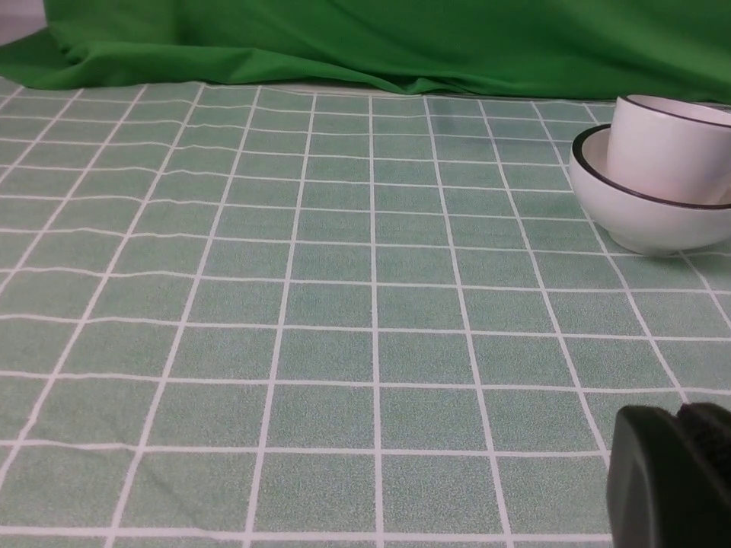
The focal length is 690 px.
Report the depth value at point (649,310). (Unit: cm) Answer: 36.9 cm from the camera.
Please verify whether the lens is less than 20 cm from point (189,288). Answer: No.
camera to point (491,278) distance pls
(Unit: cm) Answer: 38.8 cm or so.
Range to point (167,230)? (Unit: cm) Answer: Point (167,230) sits about 41.3 cm away.
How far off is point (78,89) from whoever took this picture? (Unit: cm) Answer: It's roughly 58.4 cm from the lens.
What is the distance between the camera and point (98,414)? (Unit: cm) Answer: It's 29.6 cm away.
